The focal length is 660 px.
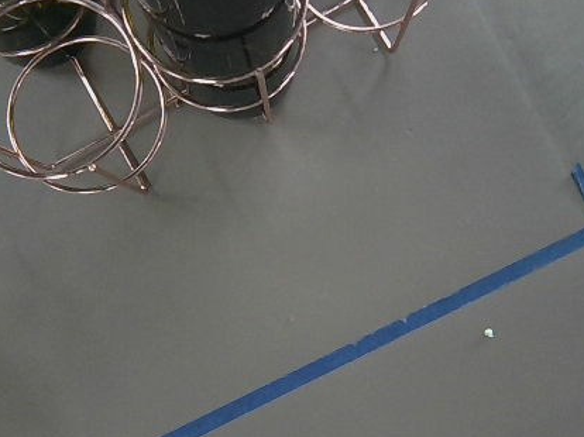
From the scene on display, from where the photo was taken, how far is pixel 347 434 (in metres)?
0.394

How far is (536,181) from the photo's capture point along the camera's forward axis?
0.406 metres

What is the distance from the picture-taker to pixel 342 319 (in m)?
0.399

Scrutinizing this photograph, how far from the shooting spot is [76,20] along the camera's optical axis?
361mm

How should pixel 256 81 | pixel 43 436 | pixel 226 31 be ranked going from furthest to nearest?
pixel 43 436
pixel 256 81
pixel 226 31

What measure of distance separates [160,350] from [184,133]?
0.133 metres

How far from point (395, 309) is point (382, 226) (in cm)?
5.0

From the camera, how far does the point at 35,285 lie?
15.66 inches

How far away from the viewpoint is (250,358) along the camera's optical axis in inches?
15.60

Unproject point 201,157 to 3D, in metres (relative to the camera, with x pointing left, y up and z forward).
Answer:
(0.057, 0.038, 0.405)

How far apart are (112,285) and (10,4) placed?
17.3cm

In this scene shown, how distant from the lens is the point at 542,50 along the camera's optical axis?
41.2 cm

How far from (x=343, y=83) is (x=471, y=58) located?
0.269 feet

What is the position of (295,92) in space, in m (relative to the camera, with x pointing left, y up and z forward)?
(-0.002, 0.079, 0.409)

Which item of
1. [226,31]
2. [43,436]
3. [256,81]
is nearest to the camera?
[226,31]

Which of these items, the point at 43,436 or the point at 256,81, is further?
the point at 43,436

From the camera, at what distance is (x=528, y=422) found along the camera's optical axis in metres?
0.396

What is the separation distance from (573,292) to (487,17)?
0.177m

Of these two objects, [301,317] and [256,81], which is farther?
[301,317]

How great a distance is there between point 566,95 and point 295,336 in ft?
0.733

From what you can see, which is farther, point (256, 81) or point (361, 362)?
point (361, 362)

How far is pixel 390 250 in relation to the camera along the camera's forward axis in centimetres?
40.2

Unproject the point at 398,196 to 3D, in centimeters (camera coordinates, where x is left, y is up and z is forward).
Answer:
(-6.5, 1.4, 40.4)
